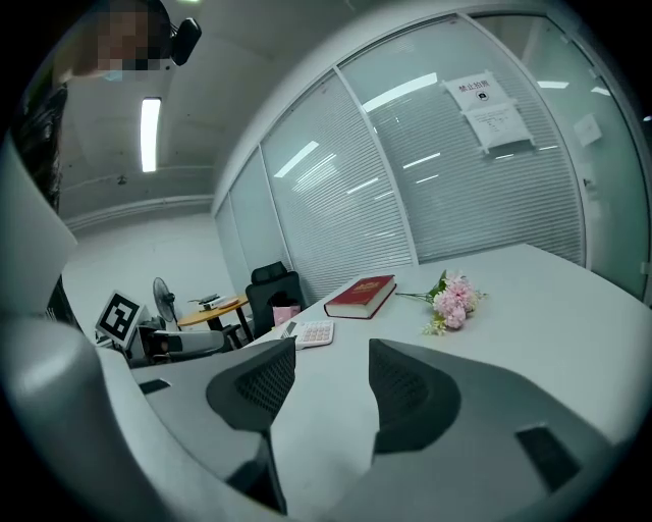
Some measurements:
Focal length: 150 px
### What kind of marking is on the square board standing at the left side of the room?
It has a blocky black-and-white pattern, like a fiducial marker.

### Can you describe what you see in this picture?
I see an office with a white table holding a red book, a calculator and a bunch of artificial-looking flowers, with my gripper in front and glass partitions behind.

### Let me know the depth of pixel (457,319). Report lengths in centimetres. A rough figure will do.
24 cm.

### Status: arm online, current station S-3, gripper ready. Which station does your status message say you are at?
The status message says I am at station S-3.

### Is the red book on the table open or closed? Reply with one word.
Closed

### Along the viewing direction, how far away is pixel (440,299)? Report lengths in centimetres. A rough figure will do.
26 cm.

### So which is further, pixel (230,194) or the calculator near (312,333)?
Pixel (230,194).

